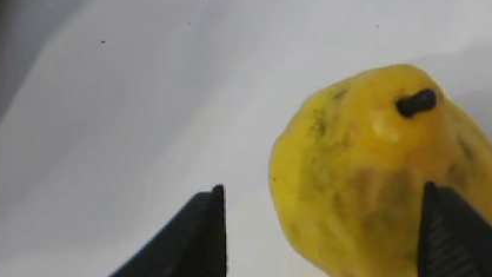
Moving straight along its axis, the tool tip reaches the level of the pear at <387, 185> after 2.2 centimeters.
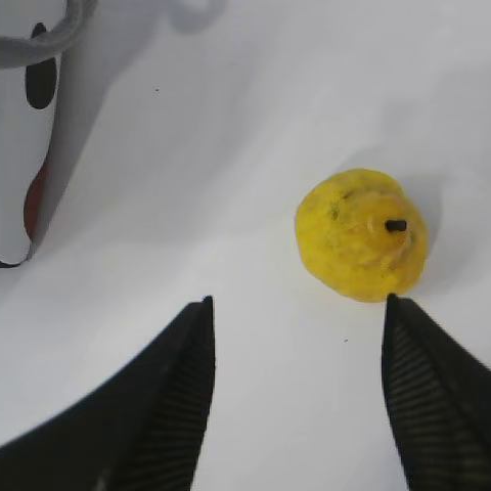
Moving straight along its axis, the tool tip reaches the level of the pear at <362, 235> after 13.4 centimeters.
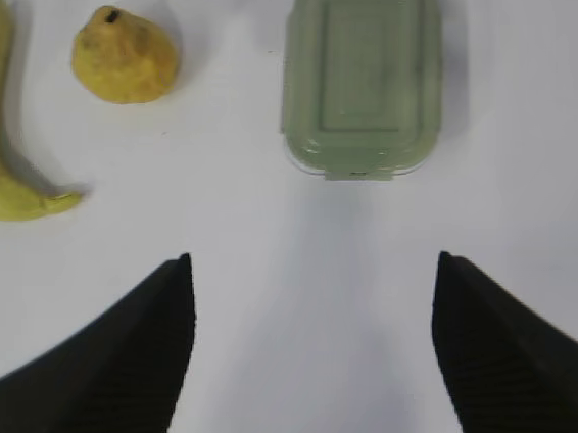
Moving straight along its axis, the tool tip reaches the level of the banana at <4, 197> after 23.3 centimeters.
